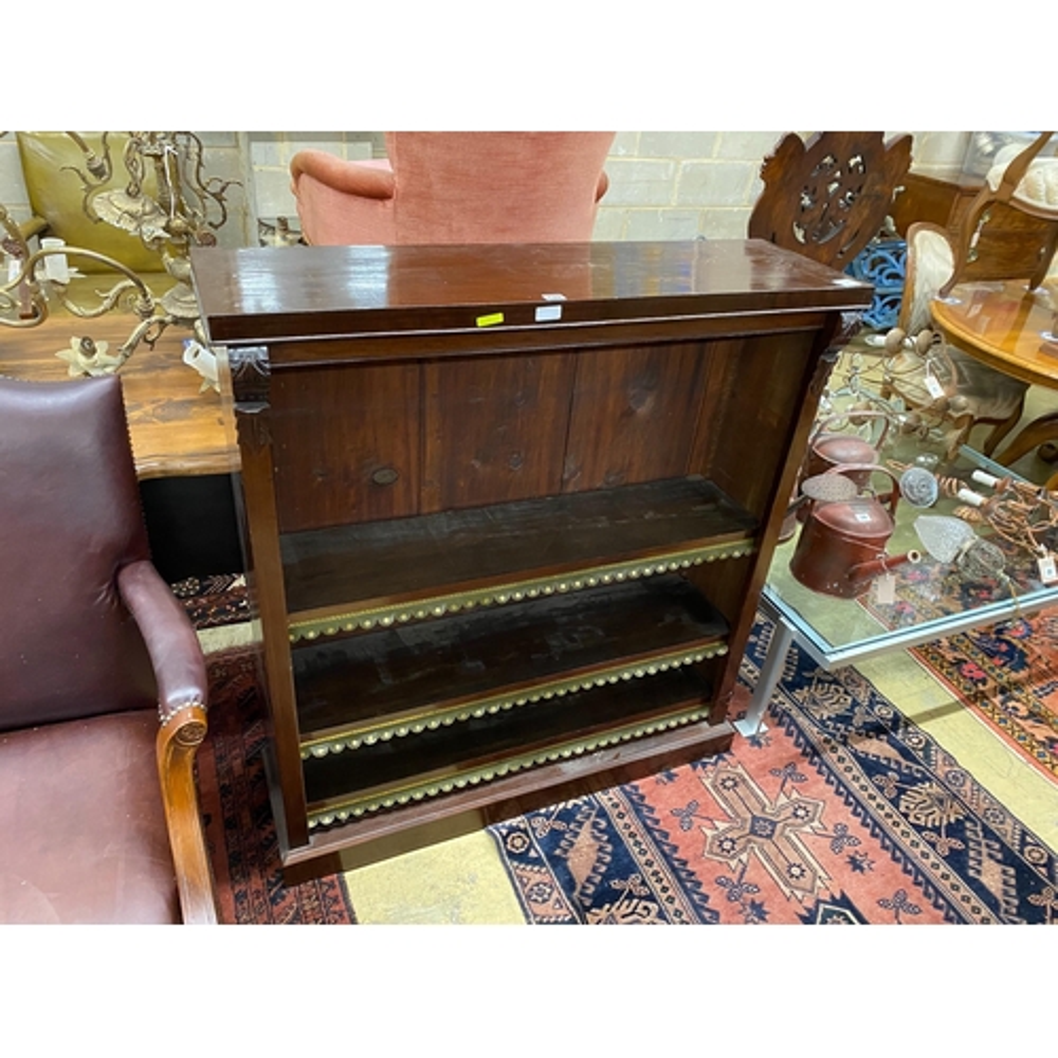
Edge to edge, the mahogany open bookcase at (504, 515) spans 1.17 metres.
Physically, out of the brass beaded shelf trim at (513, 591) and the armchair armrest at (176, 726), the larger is the brass beaded shelf trim.
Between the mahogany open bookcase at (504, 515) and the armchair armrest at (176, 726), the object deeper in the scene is the mahogany open bookcase.
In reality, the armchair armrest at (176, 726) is 0.06 metres wide.
